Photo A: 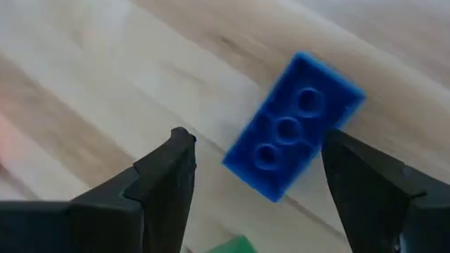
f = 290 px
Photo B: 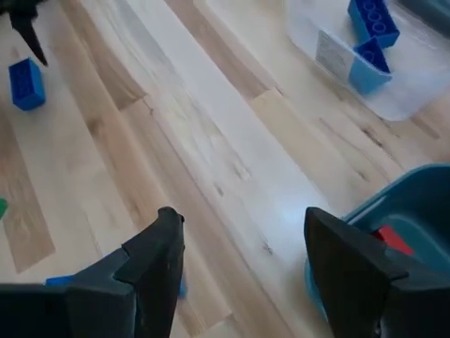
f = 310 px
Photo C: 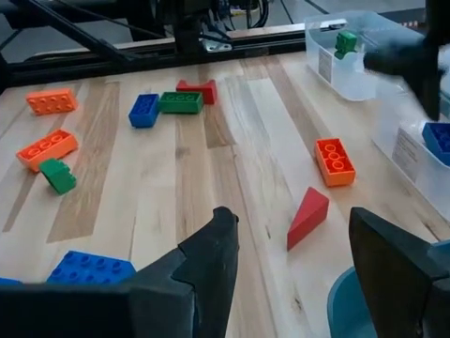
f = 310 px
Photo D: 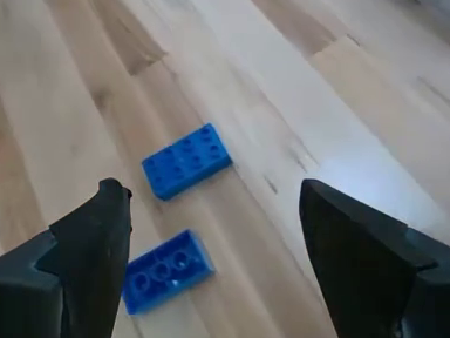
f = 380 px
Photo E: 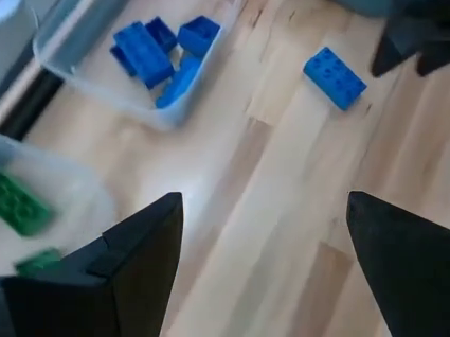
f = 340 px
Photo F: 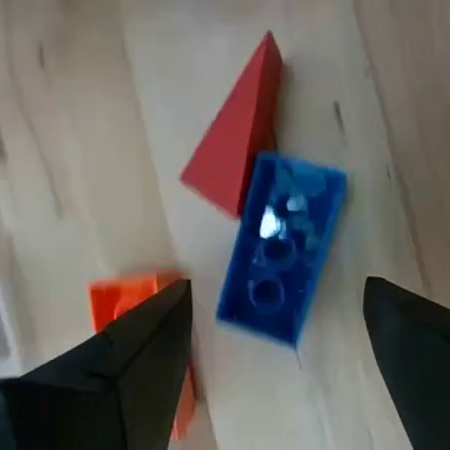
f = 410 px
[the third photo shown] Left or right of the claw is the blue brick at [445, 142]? In the photo, the blue brick at [445, 142] is found to the right of the gripper.
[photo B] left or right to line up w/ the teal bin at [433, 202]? Relative to my fingers, the teal bin at [433, 202] is on my right.
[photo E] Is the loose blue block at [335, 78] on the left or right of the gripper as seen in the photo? To bring the tool in line with the loose blue block at [335, 78], nudge it right.
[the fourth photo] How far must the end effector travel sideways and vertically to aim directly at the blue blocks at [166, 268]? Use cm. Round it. To face the blue blocks at [166, 268] head-on, the hand should translate 2 centimeters left and 13 centimeters down.
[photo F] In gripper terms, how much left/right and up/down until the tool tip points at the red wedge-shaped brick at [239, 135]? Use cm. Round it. To aim the arm at the red wedge-shaped brick at [239, 135], jog it 1 centimeter left and 4 centimeters up.
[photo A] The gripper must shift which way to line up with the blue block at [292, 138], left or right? To line up with the blue block at [292, 138], the gripper must shift right.
